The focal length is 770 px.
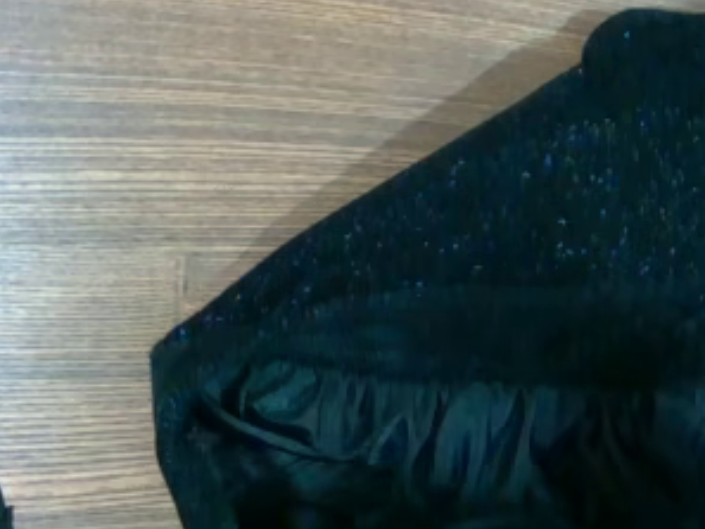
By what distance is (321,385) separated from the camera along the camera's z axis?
0.301m

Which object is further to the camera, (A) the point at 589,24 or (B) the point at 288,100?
(A) the point at 589,24

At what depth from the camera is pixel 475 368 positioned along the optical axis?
30.9 cm

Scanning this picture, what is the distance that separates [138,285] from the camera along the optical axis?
312mm

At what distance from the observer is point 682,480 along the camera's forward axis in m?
0.312

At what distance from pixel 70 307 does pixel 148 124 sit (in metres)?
0.079

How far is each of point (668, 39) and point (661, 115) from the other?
0.141ft

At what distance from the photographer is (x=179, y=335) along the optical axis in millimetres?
306

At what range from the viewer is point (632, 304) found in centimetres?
32.0

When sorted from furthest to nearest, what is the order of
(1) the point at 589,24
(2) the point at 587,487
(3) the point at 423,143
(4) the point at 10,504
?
(1) the point at 589,24 → (3) the point at 423,143 → (2) the point at 587,487 → (4) the point at 10,504

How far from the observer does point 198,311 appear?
313mm

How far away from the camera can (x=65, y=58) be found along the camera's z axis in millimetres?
307

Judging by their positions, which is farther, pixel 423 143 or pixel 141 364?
pixel 423 143

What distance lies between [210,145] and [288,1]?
7.3 centimetres

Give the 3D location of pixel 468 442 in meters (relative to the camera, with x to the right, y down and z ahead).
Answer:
(0.048, 0.072, 0.313)

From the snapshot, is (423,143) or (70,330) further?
(423,143)

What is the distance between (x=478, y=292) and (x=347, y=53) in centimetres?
12.1

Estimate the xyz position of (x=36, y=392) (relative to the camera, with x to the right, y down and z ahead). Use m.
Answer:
(-0.120, 0.049, 0.300)

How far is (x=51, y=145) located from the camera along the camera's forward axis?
1.000ft

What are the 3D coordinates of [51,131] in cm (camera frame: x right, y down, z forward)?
(-11.7, -5.2, 30.5)

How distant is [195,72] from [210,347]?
116 mm

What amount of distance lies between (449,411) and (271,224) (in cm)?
10.7

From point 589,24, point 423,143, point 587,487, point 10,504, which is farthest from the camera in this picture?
point 589,24
